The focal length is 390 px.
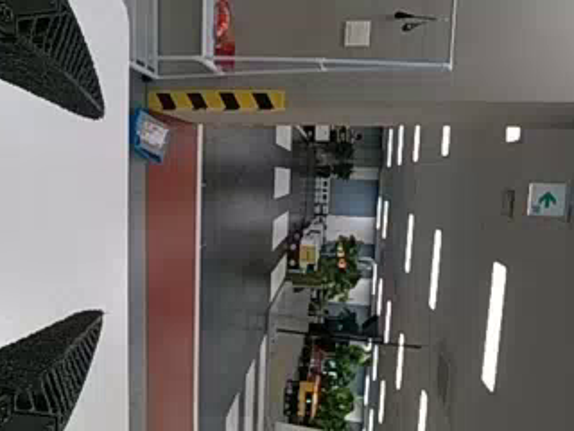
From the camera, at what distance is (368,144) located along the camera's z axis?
991.7 centimetres

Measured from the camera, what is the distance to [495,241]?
418.2 cm

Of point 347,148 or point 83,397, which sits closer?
point 83,397

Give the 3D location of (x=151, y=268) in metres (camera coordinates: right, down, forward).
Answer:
(-0.847, 0.331, 2.371)

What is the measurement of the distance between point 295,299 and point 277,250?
2.34m

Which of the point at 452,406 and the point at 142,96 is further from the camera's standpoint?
the point at 452,406

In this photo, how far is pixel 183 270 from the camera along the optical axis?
113.90 inches

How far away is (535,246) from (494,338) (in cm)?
114.8

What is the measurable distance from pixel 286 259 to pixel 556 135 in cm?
619.8

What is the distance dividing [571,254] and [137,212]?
294.9cm

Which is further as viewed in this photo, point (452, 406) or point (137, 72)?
point (452, 406)

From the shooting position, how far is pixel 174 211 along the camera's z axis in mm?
2686

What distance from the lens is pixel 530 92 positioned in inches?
76.01

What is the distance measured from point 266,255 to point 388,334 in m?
4.04

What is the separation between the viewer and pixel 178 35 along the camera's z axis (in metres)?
2.13

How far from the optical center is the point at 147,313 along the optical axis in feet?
7.69

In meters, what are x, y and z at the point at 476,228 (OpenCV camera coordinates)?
(2.242, 0.160, 4.795)

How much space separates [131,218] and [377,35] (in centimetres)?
161.4

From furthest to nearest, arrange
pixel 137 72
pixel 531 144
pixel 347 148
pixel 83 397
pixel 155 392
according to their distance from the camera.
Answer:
pixel 347 148 → pixel 531 144 → pixel 155 392 → pixel 137 72 → pixel 83 397

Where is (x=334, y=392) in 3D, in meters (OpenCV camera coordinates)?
(1.047, 3.945, 8.761)

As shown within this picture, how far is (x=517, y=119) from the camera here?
240.3 centimetres

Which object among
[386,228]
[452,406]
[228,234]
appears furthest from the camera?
[386,228]

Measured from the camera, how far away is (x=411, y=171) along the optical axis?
9.11 m
